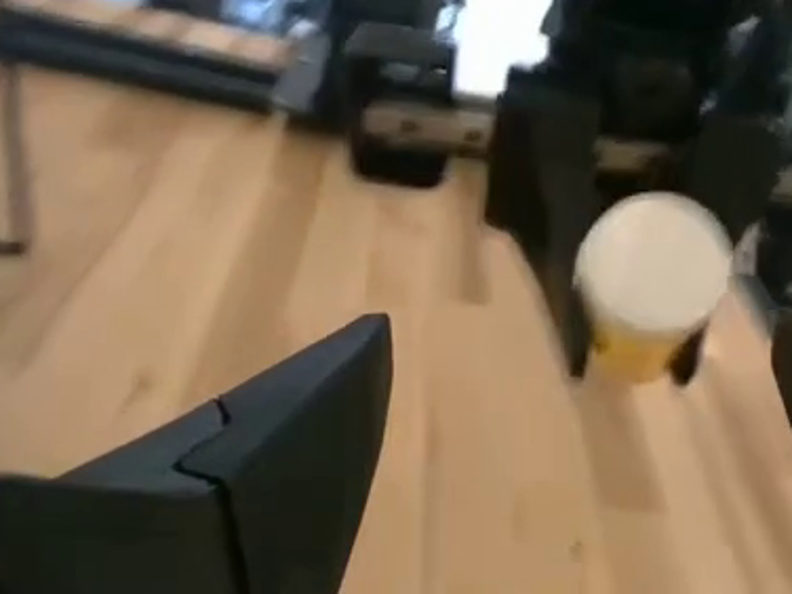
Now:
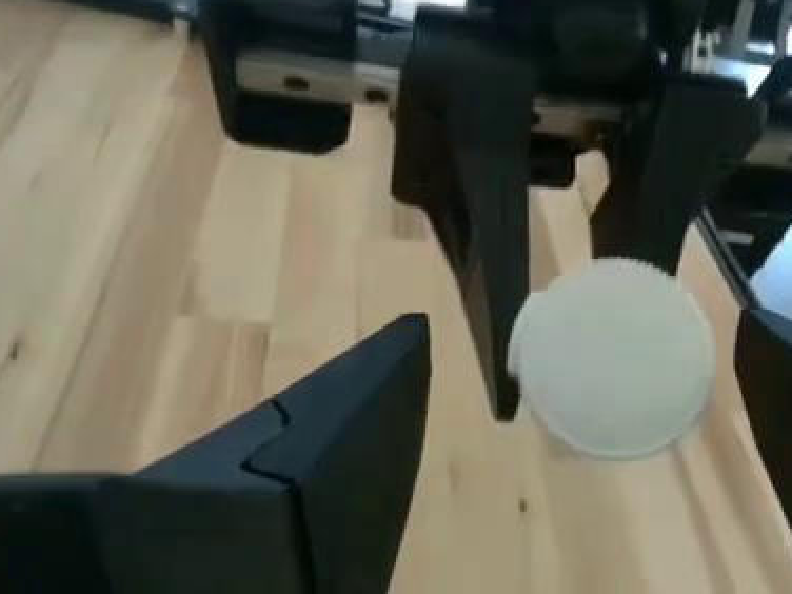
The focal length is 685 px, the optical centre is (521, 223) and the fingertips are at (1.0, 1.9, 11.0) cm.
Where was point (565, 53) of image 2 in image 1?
[625, 96]
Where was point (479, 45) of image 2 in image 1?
[557, 88]
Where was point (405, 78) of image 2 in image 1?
[499, 118]
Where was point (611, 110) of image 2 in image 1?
[664, 148]
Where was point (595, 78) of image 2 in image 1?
[649, 121]
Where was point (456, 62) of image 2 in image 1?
[539, 101]
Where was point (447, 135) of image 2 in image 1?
[533, 154]
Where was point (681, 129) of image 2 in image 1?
[716, 153]
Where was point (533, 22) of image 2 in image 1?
[598, 76]
